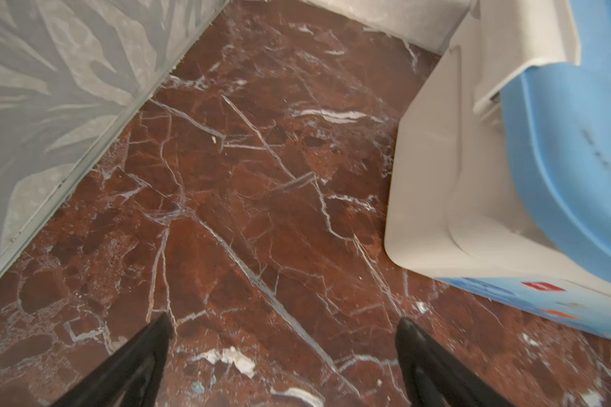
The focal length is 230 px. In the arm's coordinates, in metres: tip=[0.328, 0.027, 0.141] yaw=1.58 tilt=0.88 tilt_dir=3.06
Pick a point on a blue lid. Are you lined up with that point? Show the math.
Blue lid: at (554, 191)
Spot straight below the gripper: (263, 318)
Error right in the picture ≈ 0.094 m
Error up in the picture ≈ 0.043 m
Picture right, in the arm's axes = (cos(yaw), sin(yaw)) = (cos(1.58), sin(1.58)) = (-0.009, 1.000)
Picture up, in the arm's axes = (-sin(yaw), cos(yaw)) = (-1.000, -0.009)
Move = error right × picture right + error up × picture up = 0.094 × (-0.009, 1.000) + 0.043 × (-1.000, -0.009) = (-0.044, 0.094) m
Goal = tip + move = (0.328, 0.027) + (-0.044, 0.094) = (0.284, 0.121) m
Length of the move = √((-0.044)² + 0.094²) = 0.104 m
Lined up (within 0.02 m)? 0.104 ≥ 0.02, so no
